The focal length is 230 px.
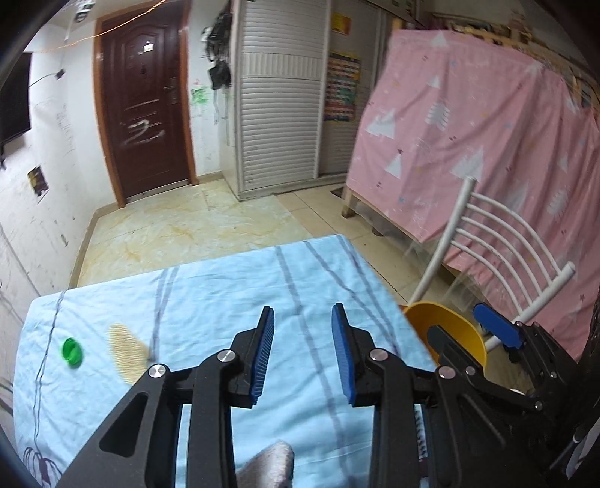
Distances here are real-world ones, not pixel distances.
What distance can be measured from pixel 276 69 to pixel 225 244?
4.420 ft

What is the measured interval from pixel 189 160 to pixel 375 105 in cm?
175.0

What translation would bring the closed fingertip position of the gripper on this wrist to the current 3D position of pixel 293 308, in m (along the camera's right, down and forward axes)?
(-0.009, 0.023, 0.121)

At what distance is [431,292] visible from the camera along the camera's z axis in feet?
4.081

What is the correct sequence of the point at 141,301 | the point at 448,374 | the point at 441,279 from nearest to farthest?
the point at 448,374 → the point at 141,301 → the point at 441,279

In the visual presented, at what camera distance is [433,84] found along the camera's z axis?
86.1 cm

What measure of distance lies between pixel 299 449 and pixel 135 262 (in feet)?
5.293

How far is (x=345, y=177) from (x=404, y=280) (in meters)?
1.383

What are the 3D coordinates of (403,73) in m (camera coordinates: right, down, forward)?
(0.635, -1.135, 0.985)

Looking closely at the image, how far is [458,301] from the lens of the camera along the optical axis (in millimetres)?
1026

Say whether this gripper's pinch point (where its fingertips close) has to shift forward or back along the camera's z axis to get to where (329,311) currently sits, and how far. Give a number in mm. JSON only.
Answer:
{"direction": "forward", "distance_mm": 119}

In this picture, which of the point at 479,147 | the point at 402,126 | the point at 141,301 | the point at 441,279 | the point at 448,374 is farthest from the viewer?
the point at 441,279

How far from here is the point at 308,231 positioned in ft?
5.378

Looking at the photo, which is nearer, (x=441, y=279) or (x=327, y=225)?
(x=441, y=279)

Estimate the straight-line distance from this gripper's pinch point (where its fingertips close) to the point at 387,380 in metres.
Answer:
0.074

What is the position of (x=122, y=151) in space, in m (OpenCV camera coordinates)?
(-1.691, -0.991, 1.526)

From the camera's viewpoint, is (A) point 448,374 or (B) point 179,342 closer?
(A) point 448,374

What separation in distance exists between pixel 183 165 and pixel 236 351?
94.98 inches

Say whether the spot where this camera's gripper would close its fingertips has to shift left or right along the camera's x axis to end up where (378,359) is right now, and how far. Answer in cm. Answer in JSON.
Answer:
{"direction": "right", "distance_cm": 2.8}

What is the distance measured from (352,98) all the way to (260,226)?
148.1 cm

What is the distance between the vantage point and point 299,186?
2077 millimetres

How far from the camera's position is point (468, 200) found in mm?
451

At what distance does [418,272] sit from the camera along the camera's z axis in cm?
139.7

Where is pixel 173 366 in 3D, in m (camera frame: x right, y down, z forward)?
(-0.127, 0.111, 0.185)

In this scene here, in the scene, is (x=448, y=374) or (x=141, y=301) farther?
(x=141, y=301)

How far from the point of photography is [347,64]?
4.880ft

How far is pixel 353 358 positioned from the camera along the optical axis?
0.077m
